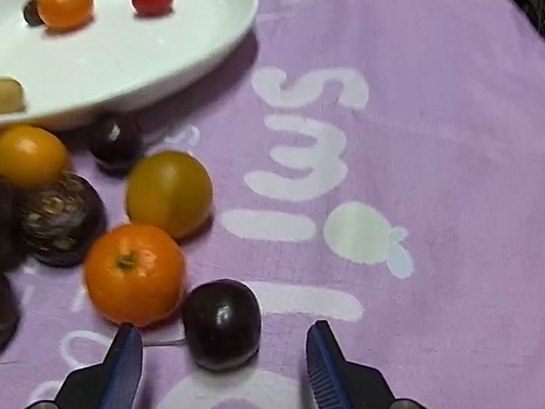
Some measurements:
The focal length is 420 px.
Would you mind estimating how wide the dark plum located at (221, 319) is? In centimeters, please.
Answer: 2.6 cm.
Now determine: the white oval plate located at (124, 55) or the dark plum located at (221, 319), which is farther from the camera?
Answer: The white oval plate.
